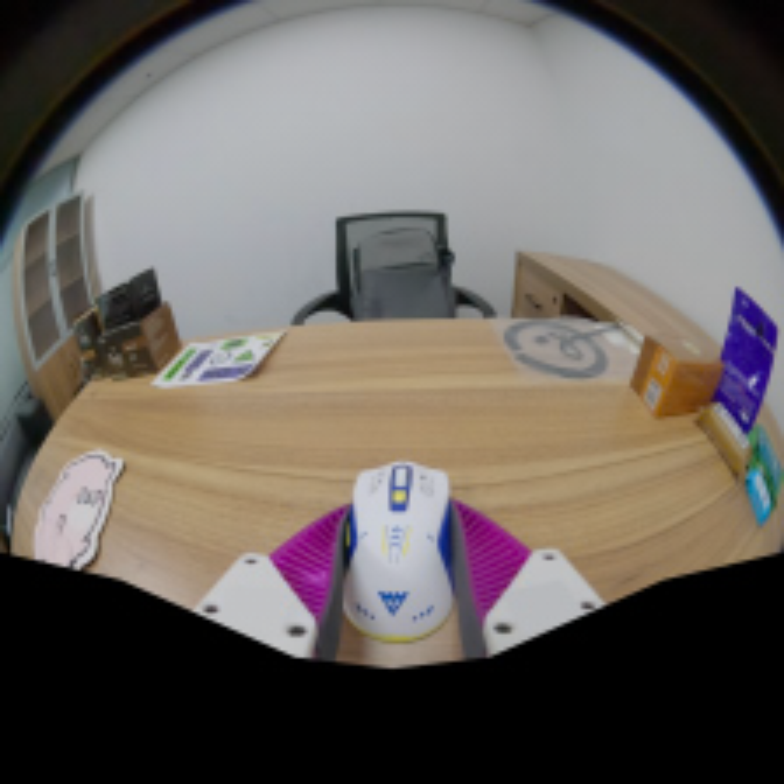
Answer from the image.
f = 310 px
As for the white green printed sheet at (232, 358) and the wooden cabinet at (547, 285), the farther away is the wooden cabinet.
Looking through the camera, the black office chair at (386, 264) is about 961 mm away.
